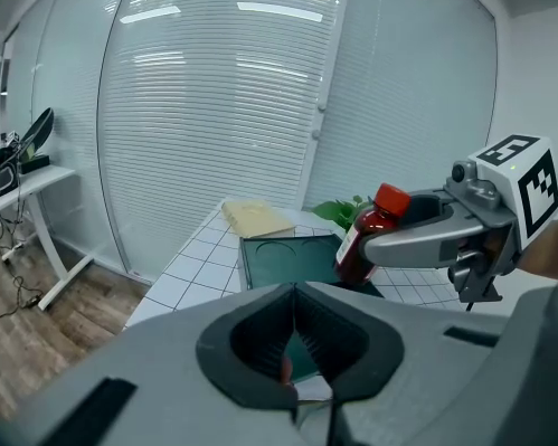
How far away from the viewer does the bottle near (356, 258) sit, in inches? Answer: 5.8 inches
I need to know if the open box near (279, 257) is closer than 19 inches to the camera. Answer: yep
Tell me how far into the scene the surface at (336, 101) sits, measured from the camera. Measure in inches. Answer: 21.1 inches
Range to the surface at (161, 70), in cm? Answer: 46.7 centimeters
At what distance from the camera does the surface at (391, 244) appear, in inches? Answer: 4.4 inches
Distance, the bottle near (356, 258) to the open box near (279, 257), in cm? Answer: 20.8 centimeters
